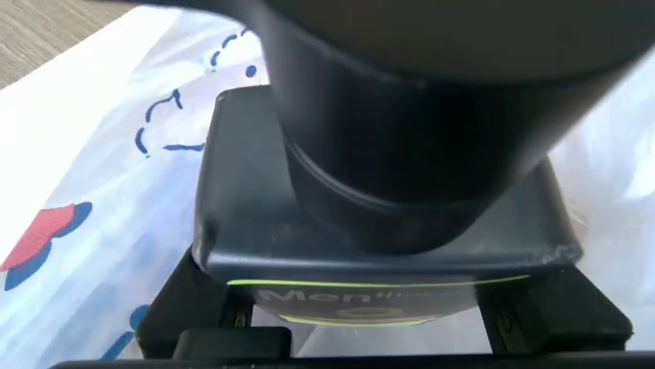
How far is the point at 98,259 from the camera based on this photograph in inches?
4.89

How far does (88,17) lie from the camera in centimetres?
20.8

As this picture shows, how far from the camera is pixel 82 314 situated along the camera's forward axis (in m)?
0.121

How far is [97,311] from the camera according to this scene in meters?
0.124

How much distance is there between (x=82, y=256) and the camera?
121 millimetres

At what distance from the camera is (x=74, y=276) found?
0.395ft

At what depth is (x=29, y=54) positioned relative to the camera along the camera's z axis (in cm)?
19.1
